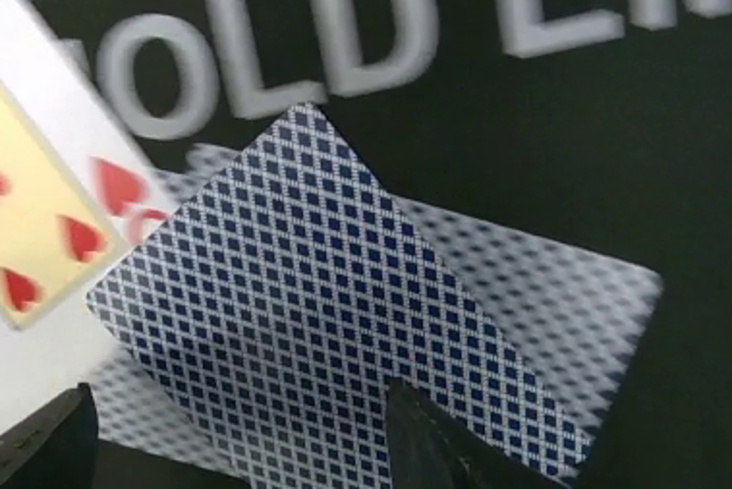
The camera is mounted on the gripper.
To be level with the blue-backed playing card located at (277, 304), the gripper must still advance 16 millimetres.
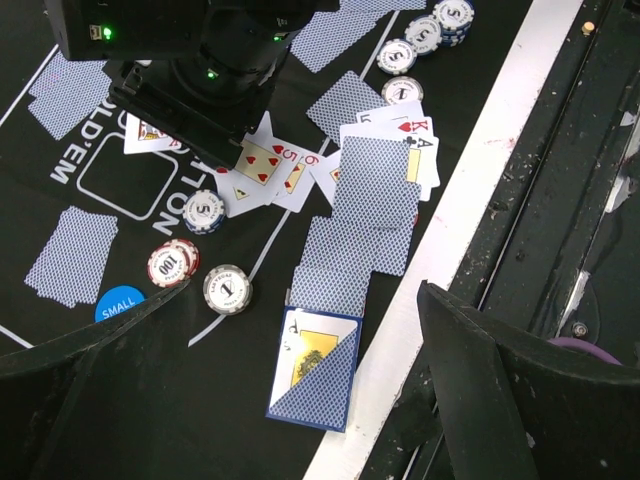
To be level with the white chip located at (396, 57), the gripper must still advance 318 millimetres.
